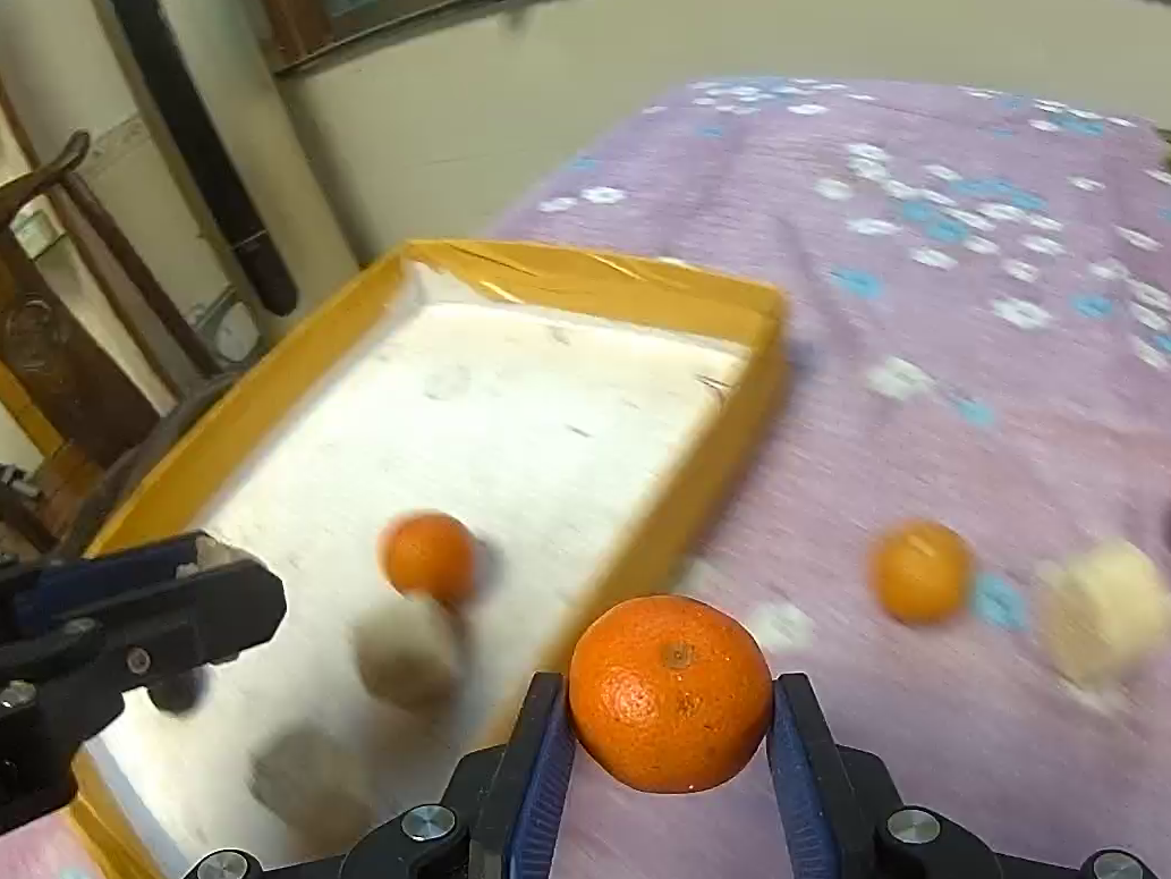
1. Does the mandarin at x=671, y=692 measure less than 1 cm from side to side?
no
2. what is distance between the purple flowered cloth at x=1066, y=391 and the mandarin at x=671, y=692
Looks like 23.7 cm.
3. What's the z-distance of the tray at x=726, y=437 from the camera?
24.0 cm from the camera.
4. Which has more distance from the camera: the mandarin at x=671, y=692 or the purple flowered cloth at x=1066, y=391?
The purple flowered cloth is deeper.
